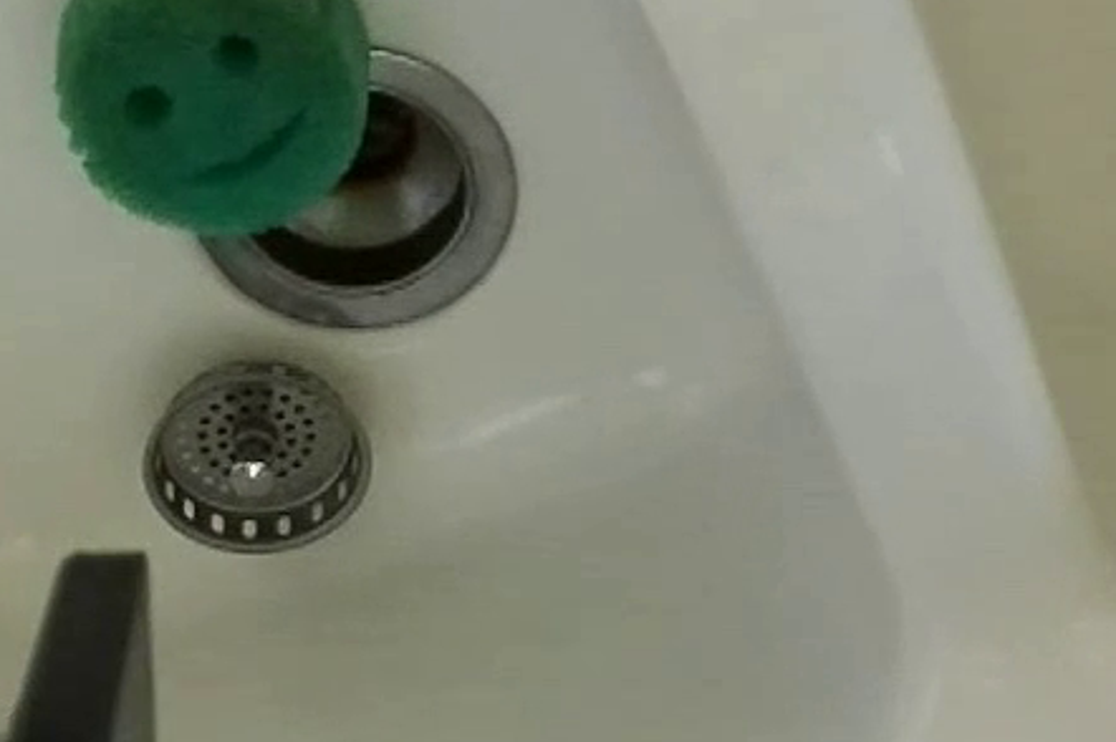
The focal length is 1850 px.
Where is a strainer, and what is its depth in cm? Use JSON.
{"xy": [253, 458], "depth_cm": 67.2}
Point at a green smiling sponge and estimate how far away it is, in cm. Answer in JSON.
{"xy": [208, 89], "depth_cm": 57.4}
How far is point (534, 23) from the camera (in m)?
0.583
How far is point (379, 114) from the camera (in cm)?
60.8
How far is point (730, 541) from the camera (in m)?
0.619
